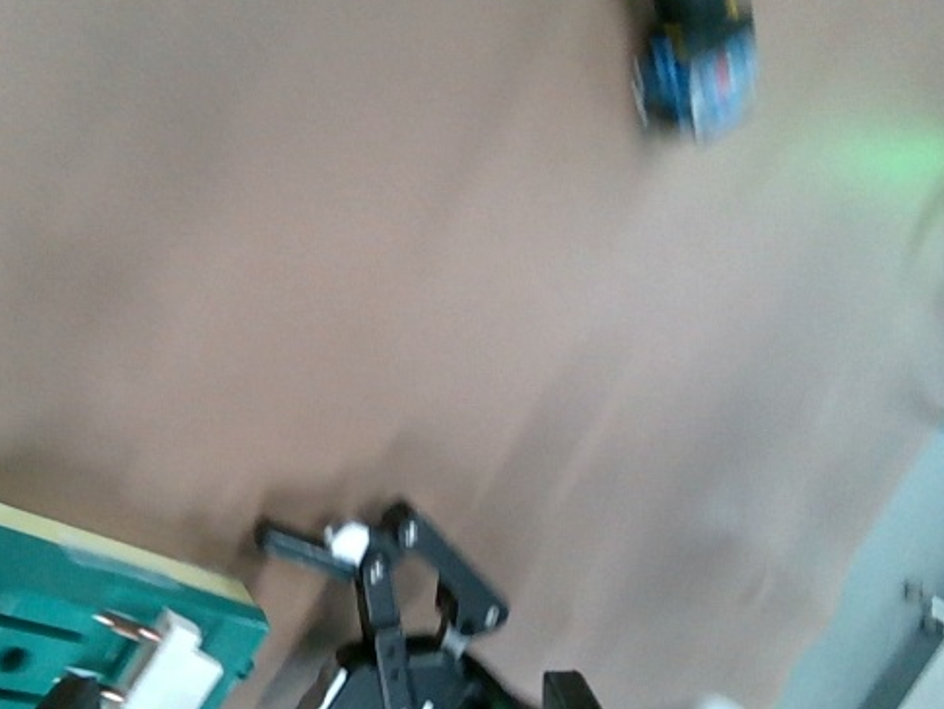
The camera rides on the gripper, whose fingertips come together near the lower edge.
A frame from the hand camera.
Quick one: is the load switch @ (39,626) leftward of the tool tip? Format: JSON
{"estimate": true}
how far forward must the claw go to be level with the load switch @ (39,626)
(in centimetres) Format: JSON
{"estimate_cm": 4.2}
